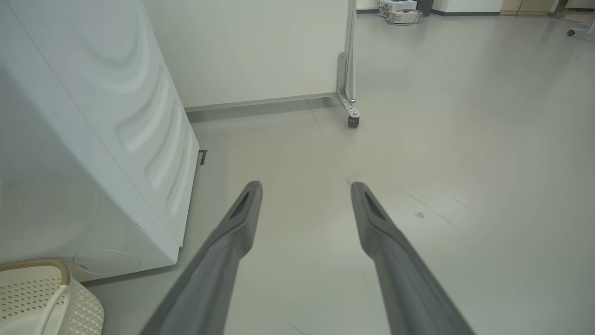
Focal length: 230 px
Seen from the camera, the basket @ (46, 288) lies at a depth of 39.7 centimetres.
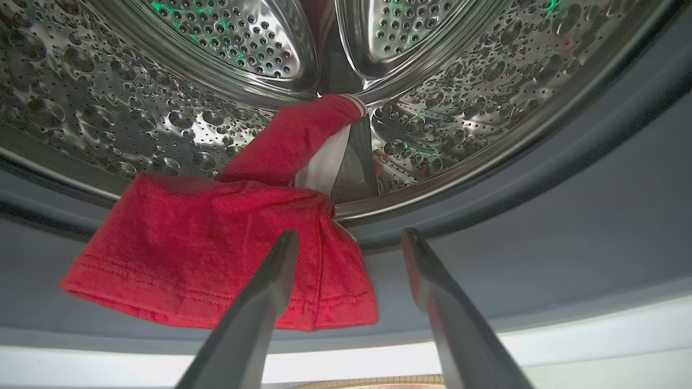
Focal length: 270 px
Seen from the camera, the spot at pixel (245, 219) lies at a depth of 14.1 centimetres.
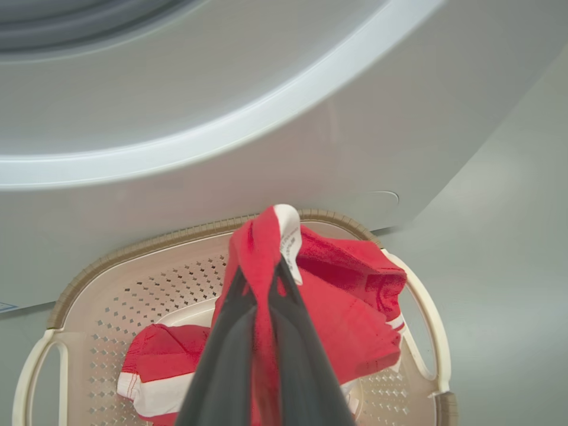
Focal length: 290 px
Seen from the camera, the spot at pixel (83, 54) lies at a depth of 13.1 centimetres.
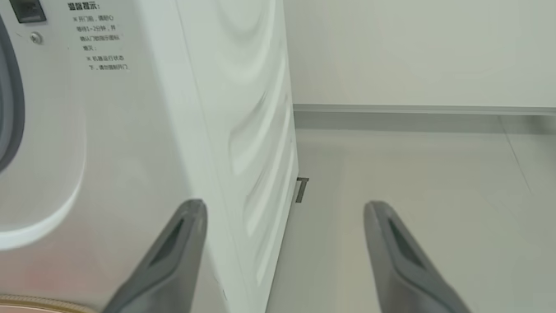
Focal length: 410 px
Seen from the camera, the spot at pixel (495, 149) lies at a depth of 88.8 centimetres.
